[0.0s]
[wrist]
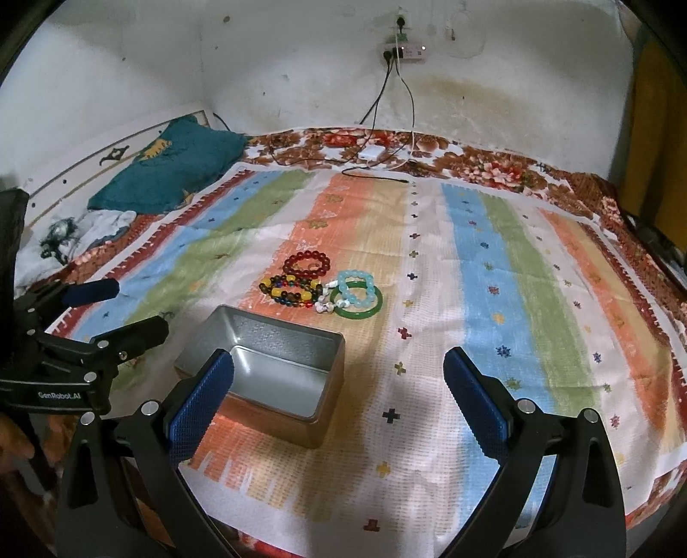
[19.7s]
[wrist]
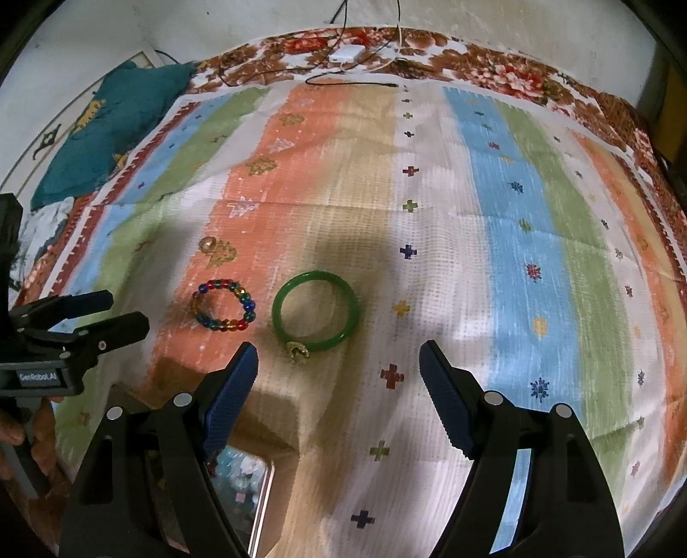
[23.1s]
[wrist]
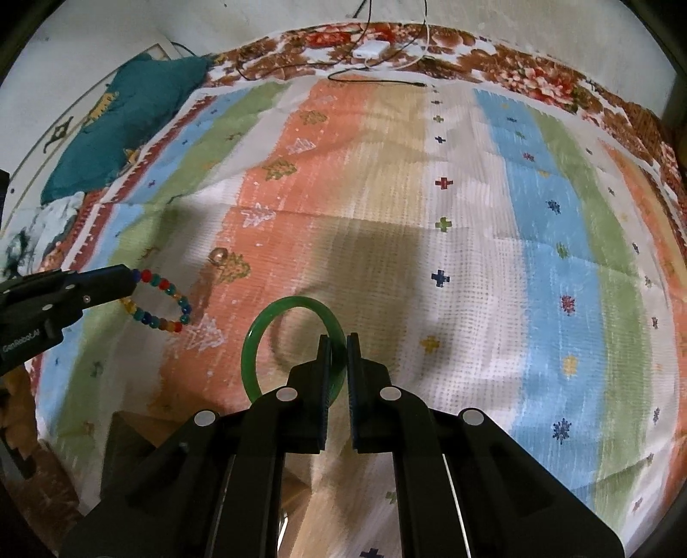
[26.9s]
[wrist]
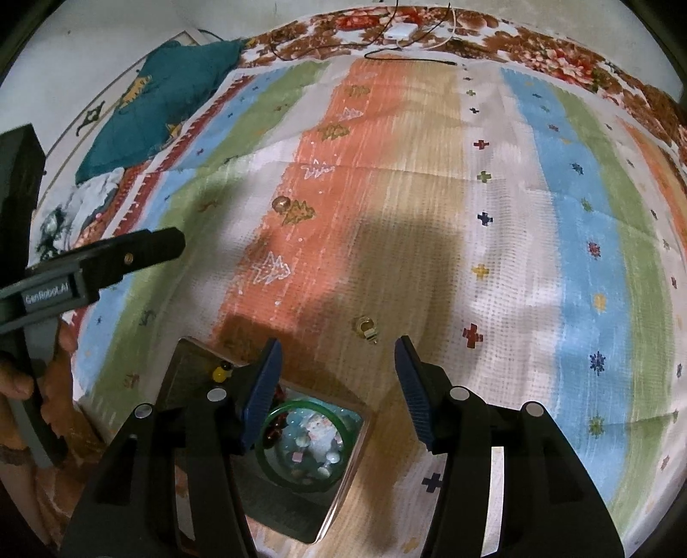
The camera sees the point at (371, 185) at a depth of 27 centimetres.
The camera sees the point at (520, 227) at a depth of 21 centimetres.
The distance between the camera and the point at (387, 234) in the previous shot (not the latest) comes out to 24 centimetres.
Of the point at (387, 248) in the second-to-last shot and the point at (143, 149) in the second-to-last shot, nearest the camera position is the point at (387, 248) in the second-to-last shot.
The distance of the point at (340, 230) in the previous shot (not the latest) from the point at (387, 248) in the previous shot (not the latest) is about 5 centimetres.
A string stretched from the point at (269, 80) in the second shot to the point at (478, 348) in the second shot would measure 73 centimetres.
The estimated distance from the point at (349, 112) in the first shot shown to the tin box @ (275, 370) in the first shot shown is 108 centimetres.
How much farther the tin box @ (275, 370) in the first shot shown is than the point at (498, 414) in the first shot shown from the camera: 21 centimetres.
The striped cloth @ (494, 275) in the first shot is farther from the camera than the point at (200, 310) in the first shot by 6 centimetres.
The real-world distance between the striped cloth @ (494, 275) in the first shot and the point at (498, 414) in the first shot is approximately 40 centimetres.
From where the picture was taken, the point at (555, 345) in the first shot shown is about 29 centimetres away.
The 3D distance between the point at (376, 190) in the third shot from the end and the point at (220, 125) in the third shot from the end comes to 37 centimetres.
